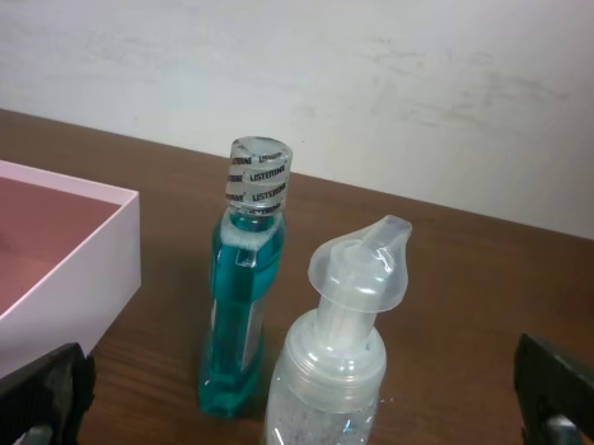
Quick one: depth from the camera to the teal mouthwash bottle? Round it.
8 inches
